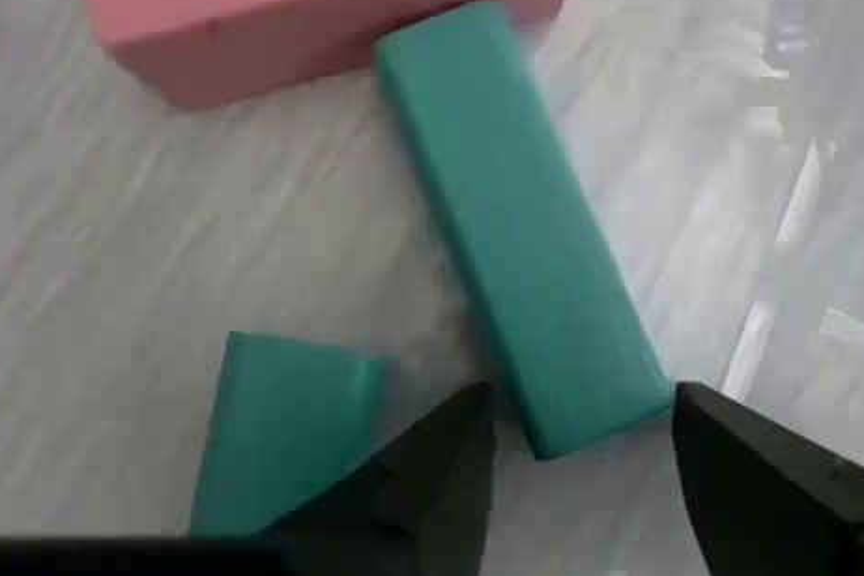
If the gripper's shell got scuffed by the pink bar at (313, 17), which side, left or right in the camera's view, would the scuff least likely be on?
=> right
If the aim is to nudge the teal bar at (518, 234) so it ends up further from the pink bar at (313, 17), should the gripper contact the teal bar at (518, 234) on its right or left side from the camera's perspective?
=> left
